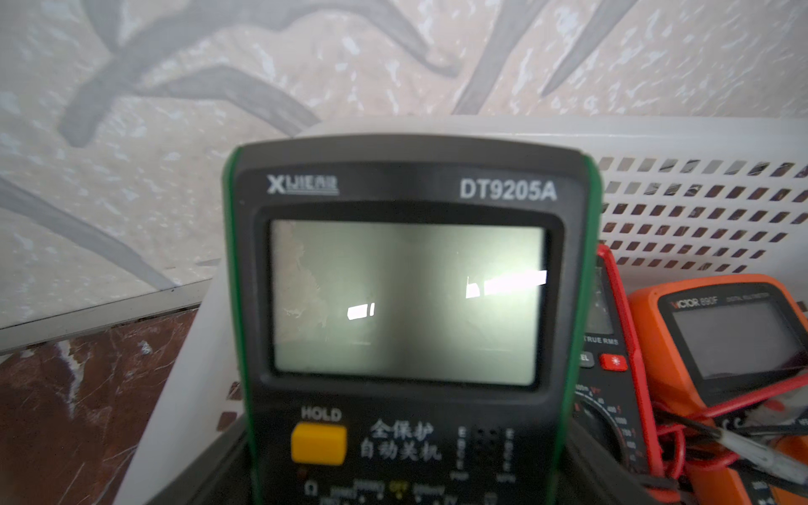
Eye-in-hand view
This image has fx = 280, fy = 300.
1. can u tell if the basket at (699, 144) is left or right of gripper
Right
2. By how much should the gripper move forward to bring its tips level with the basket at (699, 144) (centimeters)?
8.5 centimeters
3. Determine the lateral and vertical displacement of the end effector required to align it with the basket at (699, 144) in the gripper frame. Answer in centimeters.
Right 14.7 centimeters / up 6.9 centimeters
